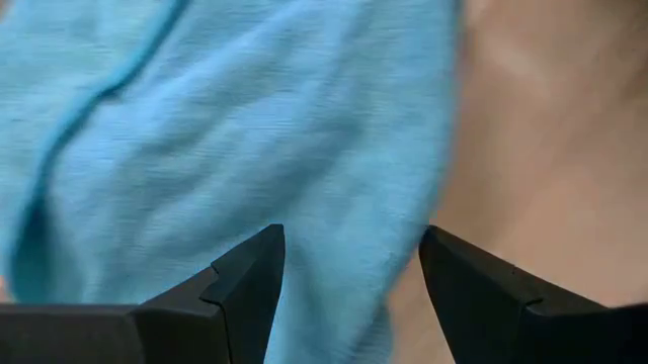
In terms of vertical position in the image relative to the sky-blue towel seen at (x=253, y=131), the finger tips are further down.
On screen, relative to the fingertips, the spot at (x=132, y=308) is lower.
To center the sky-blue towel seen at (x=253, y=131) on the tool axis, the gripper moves 3.8cm left and 3.1cm up.
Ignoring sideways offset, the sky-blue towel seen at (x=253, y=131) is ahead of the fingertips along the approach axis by 2.9cm.
